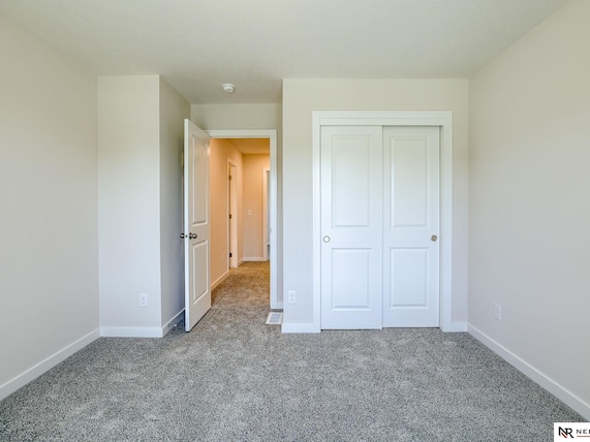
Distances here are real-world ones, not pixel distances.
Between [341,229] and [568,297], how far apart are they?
1.65m

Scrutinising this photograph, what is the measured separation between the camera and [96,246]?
2.64 metres

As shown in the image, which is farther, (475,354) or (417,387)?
(475,354)

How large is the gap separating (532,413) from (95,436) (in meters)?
2.41

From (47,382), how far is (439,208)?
3.46 m

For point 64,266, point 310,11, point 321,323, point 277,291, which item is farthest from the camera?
point 277,291

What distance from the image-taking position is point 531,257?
78.3 inches

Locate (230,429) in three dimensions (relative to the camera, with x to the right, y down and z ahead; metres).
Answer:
(-0.34, 1.12, 1.53)

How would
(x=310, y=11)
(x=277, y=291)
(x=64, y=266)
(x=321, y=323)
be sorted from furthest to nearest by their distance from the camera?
(x=277, y=291) > (x=321, y=323) > (x=64, y=266) > (x=310, y=11)

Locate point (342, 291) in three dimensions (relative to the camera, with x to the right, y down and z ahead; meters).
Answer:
(0.47, 0.70, 2.80)

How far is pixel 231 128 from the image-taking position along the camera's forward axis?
3.44m

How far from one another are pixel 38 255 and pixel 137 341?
3.54 feet

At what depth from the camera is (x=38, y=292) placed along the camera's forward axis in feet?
6.82

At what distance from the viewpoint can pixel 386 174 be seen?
110 inches

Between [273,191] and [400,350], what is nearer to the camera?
[400,350]

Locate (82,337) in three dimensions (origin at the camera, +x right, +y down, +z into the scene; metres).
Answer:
(-1.84, 1.00, 2.48)

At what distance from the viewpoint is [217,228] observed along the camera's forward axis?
4.49 metres

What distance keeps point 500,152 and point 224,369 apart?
2748 mm

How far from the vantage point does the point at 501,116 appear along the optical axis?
2266 millimetres

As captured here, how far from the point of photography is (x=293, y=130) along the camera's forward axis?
2.71 meters

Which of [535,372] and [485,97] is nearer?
[535,372]

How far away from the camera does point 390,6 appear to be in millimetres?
1728

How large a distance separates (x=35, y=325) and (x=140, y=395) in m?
0.96
